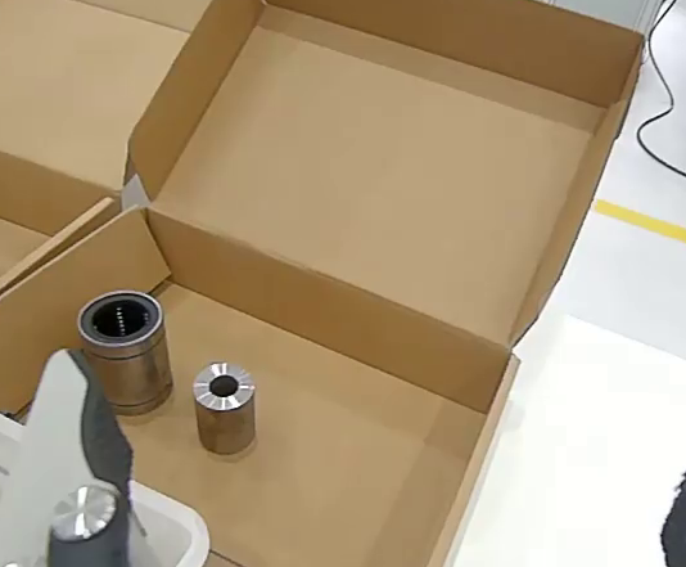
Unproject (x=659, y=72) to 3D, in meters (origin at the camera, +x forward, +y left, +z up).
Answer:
(2.968, -1.580, 1.070)

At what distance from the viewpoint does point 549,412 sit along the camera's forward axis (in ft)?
1.508

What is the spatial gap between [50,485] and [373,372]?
0.389 metres

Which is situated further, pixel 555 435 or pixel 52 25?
pixel 52 25

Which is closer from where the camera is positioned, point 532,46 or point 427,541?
point 427,541

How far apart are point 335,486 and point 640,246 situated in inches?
64.18

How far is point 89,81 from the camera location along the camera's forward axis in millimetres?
602

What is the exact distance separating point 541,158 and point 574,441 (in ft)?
0.704

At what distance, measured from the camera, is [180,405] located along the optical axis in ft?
1.457

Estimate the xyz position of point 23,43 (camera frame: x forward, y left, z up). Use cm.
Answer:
(63.5, 30.6, 22.9)

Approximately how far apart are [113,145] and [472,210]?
1.022 feet

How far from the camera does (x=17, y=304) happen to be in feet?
1.401

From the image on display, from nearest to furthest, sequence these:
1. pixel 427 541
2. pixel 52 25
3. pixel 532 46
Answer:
pixel 427 541 < pixel 532 46 < pixel 52 25

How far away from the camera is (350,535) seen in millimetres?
378

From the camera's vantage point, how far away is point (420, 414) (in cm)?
44.9

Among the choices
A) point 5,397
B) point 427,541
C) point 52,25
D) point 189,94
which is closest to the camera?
point 427,541

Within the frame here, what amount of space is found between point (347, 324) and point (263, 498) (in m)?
0.138

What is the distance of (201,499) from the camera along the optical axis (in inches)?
15.44

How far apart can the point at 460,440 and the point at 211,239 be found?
240mm

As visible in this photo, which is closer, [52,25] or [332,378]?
[332,378]

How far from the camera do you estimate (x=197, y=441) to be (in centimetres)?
42.3

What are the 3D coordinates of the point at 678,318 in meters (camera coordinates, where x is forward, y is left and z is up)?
(1.496, -0.862, -0.090)

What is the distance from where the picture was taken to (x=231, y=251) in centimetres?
48.3
